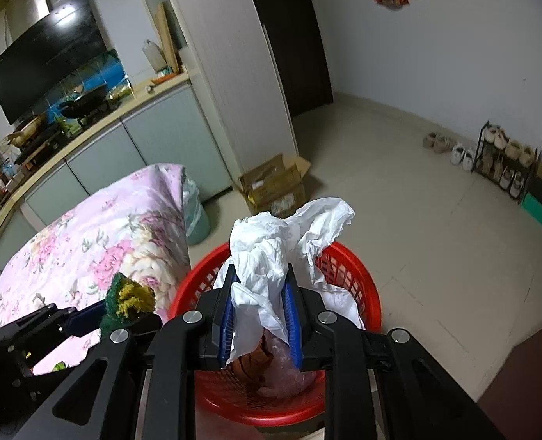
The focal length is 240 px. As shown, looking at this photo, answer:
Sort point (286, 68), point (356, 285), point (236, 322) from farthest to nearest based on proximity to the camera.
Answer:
point (286, 68)
point (356, 285)
point (236, 322)

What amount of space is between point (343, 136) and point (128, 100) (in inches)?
56.52

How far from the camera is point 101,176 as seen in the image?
0.985 m

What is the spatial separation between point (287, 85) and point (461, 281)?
192.9 centimetres

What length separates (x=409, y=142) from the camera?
1.410 m

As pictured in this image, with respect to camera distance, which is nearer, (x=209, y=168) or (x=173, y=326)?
(x=173, y=326)

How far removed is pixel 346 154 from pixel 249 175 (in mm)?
717

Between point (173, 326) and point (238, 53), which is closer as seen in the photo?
point (173, 326)

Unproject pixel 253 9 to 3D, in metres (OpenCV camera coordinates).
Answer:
(-0.056, -0.844, 0.682)

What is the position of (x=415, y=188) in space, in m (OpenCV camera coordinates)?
(0.786, -0.165, 1.125)

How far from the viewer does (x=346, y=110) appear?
1.942 m

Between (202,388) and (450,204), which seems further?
(450,204)

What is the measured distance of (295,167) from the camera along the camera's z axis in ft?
3.503

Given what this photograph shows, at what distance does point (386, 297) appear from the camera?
0.806m

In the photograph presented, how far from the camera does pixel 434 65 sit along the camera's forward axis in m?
1.064

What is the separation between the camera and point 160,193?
404 millimetres

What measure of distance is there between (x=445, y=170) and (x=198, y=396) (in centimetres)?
155.8

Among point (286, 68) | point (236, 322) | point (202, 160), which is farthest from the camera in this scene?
point (286, 68)

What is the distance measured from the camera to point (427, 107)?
1.354 m

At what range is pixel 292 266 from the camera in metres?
0.118

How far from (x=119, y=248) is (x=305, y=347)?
32.1 cm

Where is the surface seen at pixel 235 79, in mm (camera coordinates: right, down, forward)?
(-138, -566, 843)

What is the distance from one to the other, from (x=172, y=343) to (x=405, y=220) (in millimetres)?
1167
